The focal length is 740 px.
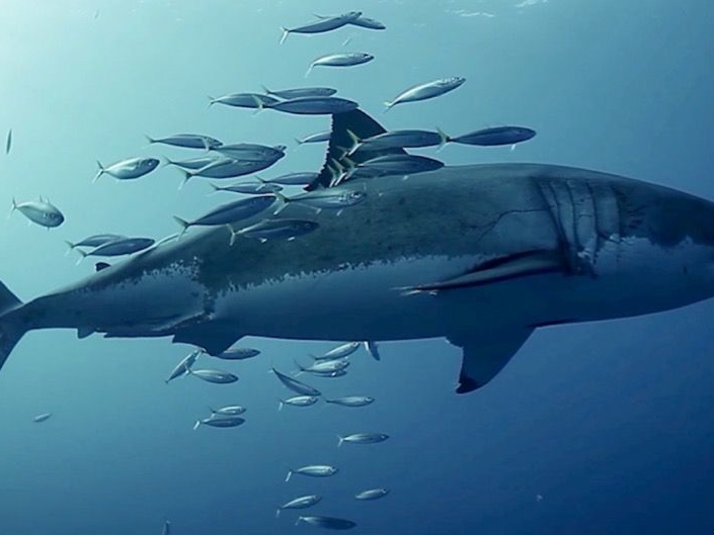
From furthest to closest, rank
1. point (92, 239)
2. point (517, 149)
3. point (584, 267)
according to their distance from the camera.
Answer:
point (517, 149)
point (92, 239)
point (584, 267)

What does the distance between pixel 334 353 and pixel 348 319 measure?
215 inches

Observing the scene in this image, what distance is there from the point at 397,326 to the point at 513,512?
134 feet

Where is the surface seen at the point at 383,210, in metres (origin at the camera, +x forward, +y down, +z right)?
(3.67, -0.28, 0.13)

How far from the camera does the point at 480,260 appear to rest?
3.35 meters

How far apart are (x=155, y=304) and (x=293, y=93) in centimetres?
259

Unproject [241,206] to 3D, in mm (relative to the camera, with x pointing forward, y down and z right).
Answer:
(4586, -378, -718)

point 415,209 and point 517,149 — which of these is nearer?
point 415,209

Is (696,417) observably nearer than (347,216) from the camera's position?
No

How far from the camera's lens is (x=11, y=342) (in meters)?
4.42

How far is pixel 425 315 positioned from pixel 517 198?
699mm

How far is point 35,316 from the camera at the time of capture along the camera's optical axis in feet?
13.9

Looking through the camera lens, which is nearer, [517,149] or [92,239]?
[92,239]

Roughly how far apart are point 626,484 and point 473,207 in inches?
1611

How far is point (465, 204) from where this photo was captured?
3508 millimetres

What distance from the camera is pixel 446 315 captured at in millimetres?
3539

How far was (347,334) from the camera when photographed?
3730 mm

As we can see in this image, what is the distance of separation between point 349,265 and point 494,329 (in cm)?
88

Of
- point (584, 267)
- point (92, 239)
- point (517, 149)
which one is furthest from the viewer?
point (517, 149)

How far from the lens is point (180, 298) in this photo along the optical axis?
12.6 feet

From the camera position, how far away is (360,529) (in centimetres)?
3610

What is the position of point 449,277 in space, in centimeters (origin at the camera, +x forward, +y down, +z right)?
(337, 5, 42)

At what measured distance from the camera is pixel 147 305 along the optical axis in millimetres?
3917
